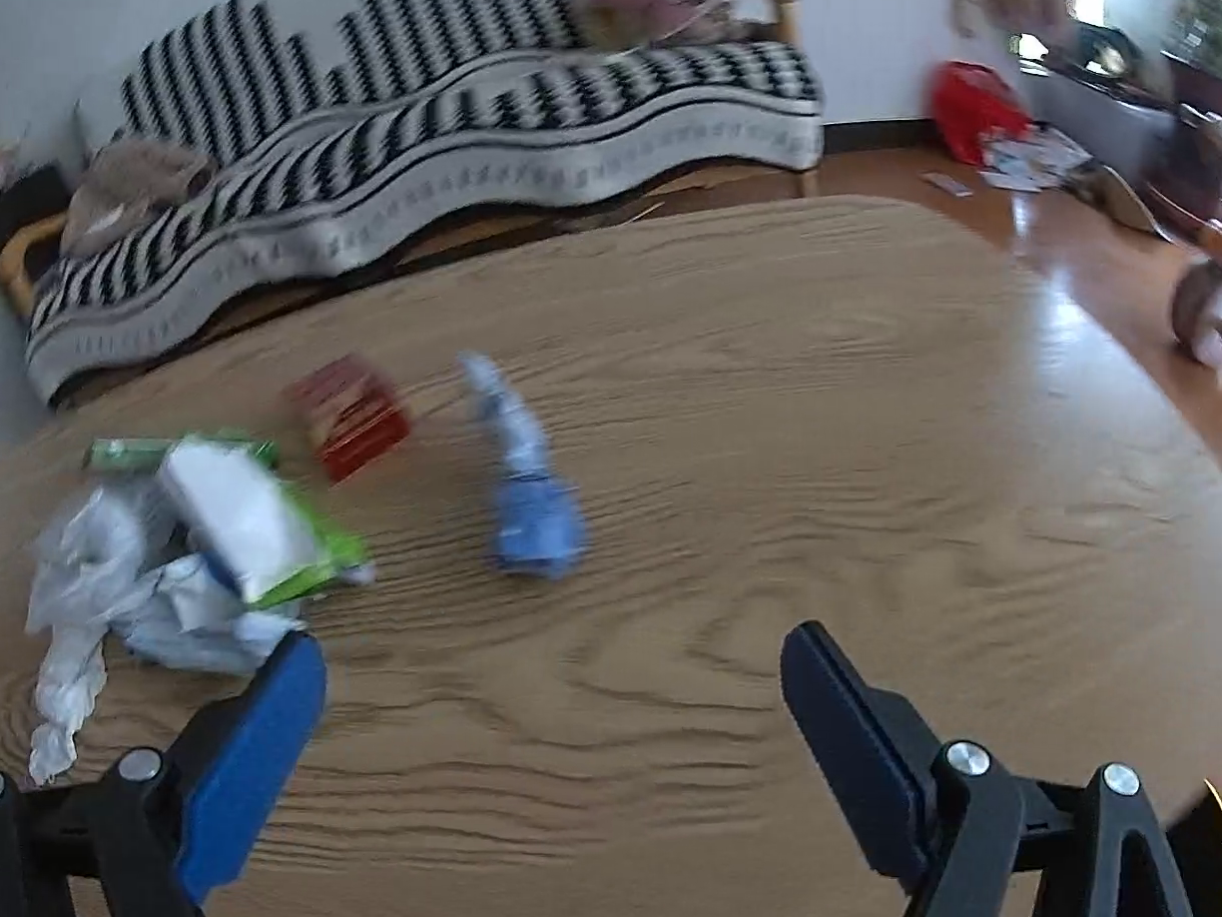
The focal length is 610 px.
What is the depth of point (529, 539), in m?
0.251
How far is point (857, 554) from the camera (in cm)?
24.1
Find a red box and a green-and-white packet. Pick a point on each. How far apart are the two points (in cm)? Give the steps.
Red box: at (354, 418), depth ≈ 34.4 cm
Green-and-white packet: at (255, 522), depth ≈ 26.4 cm
Offset across the image ≈ 6.1 cm
Depth offset = 34.4 − 26.4 = 8.0 cm
Distance = √(offset across the image² + depth offset²) = √(6.1² + 8.0²) = 10.1 cm
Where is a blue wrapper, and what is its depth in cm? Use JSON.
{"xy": [529, 482], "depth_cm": 26.6}
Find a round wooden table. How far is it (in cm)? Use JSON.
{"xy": [704, 717], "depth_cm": 21.0}
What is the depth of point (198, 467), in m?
0.273
